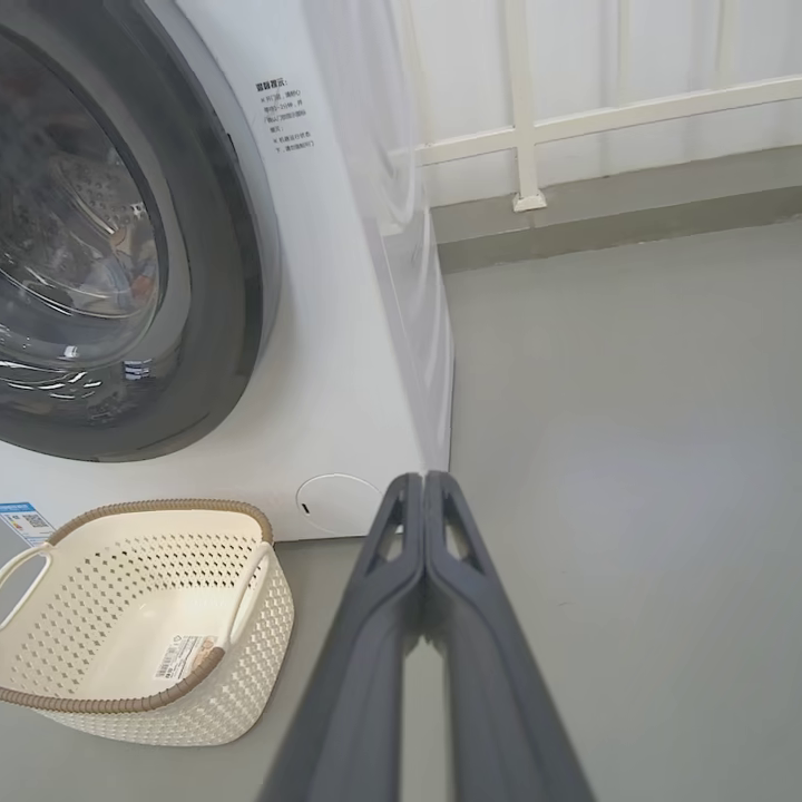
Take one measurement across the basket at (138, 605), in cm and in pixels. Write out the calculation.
True size ≈ 22.4 cm
Edges: (103, 735), (167, 502)
Size in the image = √((167 − 103)² + (735 − 502)²) = 242 px
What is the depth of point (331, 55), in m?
0.35
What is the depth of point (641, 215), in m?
1.13
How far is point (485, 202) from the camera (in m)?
1.27
